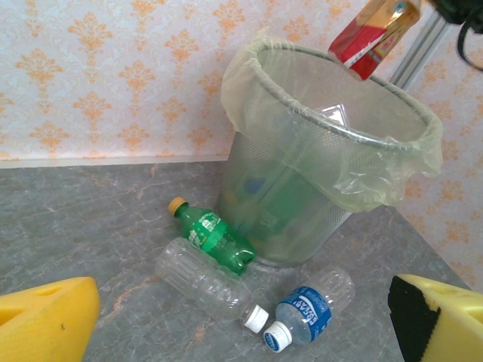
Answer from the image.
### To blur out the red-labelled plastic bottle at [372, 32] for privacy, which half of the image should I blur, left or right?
right

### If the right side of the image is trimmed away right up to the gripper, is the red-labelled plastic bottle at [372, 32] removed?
yes

